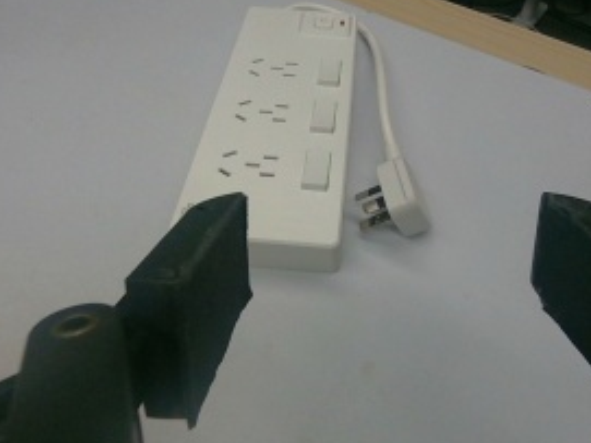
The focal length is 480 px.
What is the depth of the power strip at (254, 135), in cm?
28.3
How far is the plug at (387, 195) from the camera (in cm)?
26.7
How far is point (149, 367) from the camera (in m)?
0.070
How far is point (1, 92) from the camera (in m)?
0.328
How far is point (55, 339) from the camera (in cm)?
6.1
